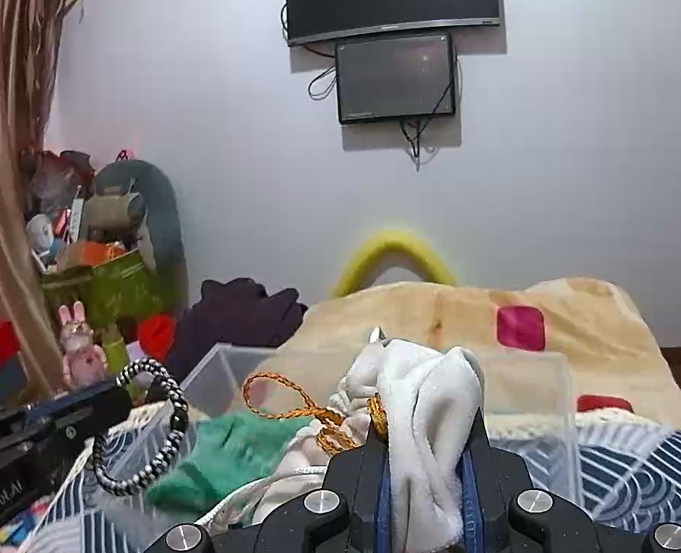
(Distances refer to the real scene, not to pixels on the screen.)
The distance of point 81,48 from point 215,215 is about 1.19 m.
From the viewpoint, point 247,165 is farther than point 656,72 by approximately 0.54 m.
The camera is separated from point 543,230 by 1.44 m.
The actual distance between point 543,230 and point 656,72 is close to 0.73 m.
Given point 157,334 and point 99,220, the farther one from the lens is point 99,220.
